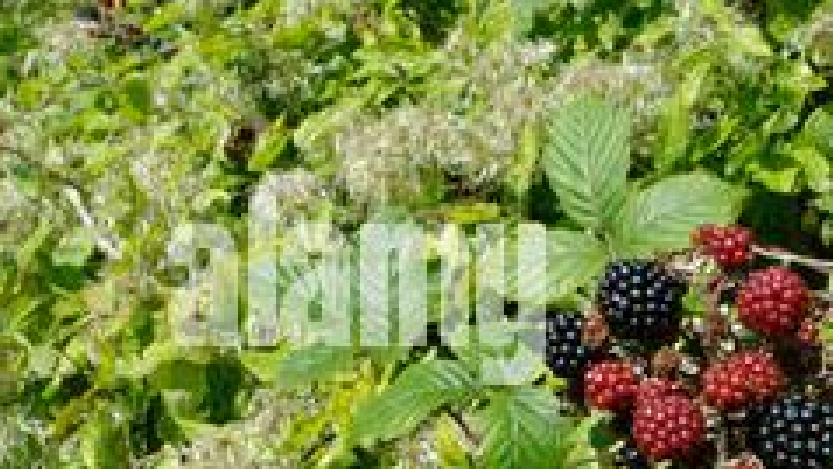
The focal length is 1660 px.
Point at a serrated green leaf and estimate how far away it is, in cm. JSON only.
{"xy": [589, 162], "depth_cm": 41.0}
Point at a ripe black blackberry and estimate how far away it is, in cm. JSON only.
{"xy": [796, 435], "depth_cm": 35.6}
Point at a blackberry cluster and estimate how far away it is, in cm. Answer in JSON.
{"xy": [722, 386], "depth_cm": 36.0}
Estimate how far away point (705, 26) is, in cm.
50.1
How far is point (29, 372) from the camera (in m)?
0.493
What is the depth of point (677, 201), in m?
0.403
